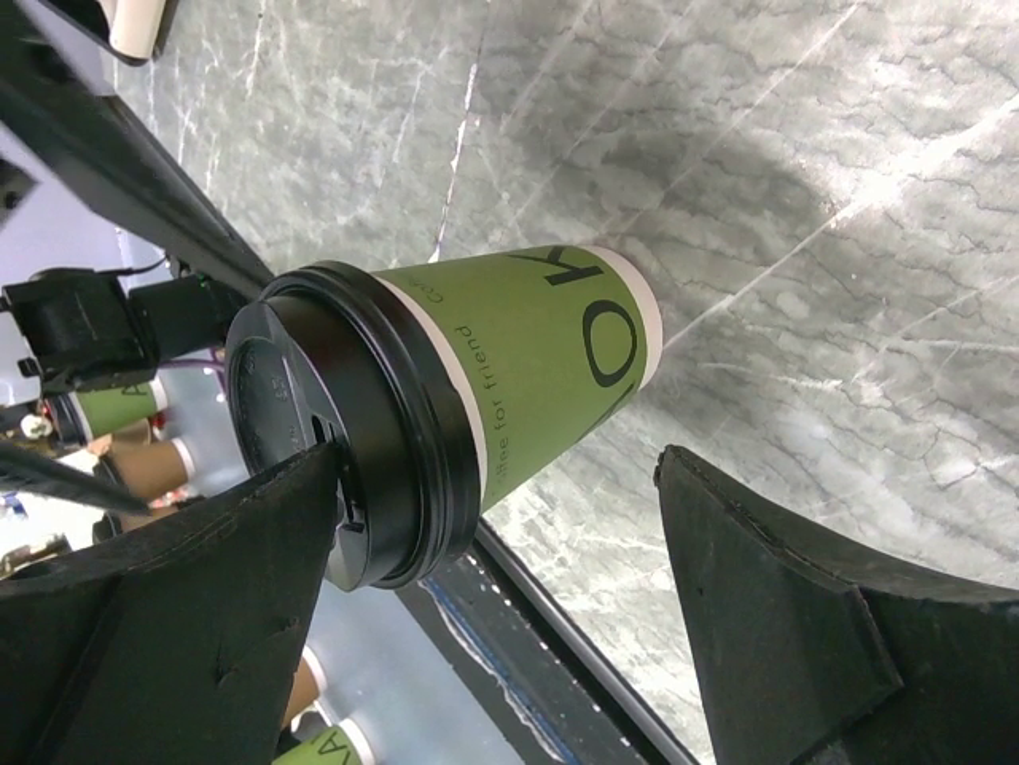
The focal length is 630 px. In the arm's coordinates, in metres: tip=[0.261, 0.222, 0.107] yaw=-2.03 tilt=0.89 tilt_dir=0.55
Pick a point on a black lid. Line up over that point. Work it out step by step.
Black lid: at (330, 362)
Spot straight below the gripper: (499, 456)
Offset right in the image ≈ -0.021 m
Offset up in the image ≈ 0.026 m
Image right, in the arm's axes = (cos(yaw), sin(yaw)) = (cos(-2.03), sin(-2.03)) = (-0.443, -0.896)
Image up, in the arm's axes = (-sin(yaw), cos(yaw)) = (0.896, -0.443)
Move = offset right × image right + offset up × image up = -0.021 × (-0.443, -0.896) + 0.026 × (0.896, -0.443) = (0.033, 0.007) m
New position = tip + move = (0.261, 0.222) + (0.033, 0.007) = (0.294, 0.229) m
Length of the move = √(0.033² + 0.007²) = 0.034 m
Lined up to begin with (within 0.02 m)? 0.034 ≥ 0.02, so no
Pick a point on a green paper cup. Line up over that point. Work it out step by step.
Green paper cup: at (451, 375)
Spot straight below the gripper: (499, 456)
Offset right in the image ≈ -0.010 m
Offset up in the image ≈ 0.020 m
Image right, in the arm's axes = (cos(yaw), sin(yaw)) = (cos(-2.03), sin(-2.03)) = (-0.443, -0.896)
Image up, in the arm's axes = (-sin(yaw), cos(yaw)) = (0.896, -0.443)
Move = offset right × image right + offset up × image up = -0.010 × (-0.443, -0.896) + 0.020 × (0.896, -0.443) = (0.022, 0.000) m
New position = tip + move = (0.261, 0.222) + (0.022, 0.000) = (0.283, 0.222) m
Length of the move = √(0.022² + 0.000²) = 0.022 m
Lined up to begin with (within 0.02 m)? 0.022 ≥ 0.02, so no
